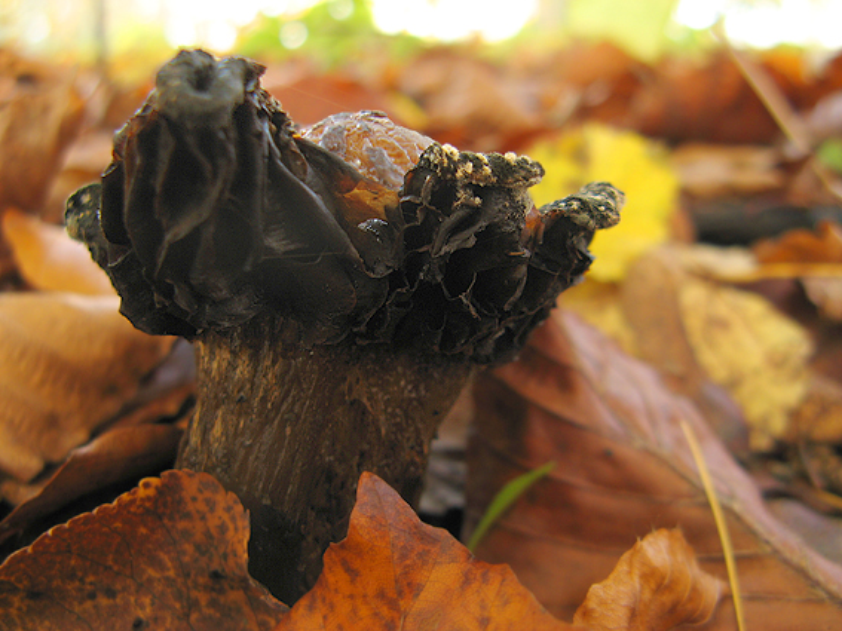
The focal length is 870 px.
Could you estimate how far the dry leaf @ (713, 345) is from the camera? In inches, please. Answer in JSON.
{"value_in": 8.2}
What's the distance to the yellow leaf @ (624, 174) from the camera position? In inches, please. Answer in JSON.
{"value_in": 9.6}
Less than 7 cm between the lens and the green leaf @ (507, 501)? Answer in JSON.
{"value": false}
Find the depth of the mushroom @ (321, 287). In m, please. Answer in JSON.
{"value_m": 0.108}
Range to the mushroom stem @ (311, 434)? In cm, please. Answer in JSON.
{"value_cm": 12.0}
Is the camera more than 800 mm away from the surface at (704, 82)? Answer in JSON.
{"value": false}
